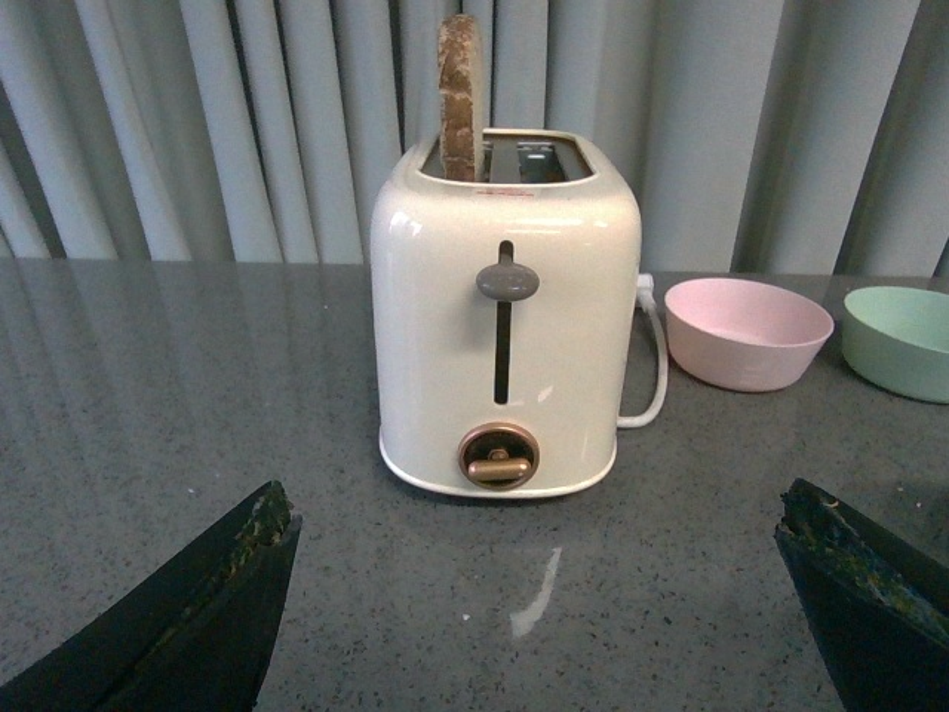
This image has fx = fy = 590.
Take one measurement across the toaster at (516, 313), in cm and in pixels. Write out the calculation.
Actual size ≈ 11.8 cm
Edges: (374, 313), (632, 313)
Apparent size = 632 − 374 = 258 px
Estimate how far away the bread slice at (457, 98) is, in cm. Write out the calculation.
Actual size ≈ 2.1 cm
Edges: (441, 98), (482, 98)
Apparent size = 482 − 441 = 41 px
Distance = focal length × actual size ÷ apparent size = 590 × 2.1 ÷ 41 = 30.2 cm
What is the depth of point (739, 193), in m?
0.589
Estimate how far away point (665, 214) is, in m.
0.610
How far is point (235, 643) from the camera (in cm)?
8.0
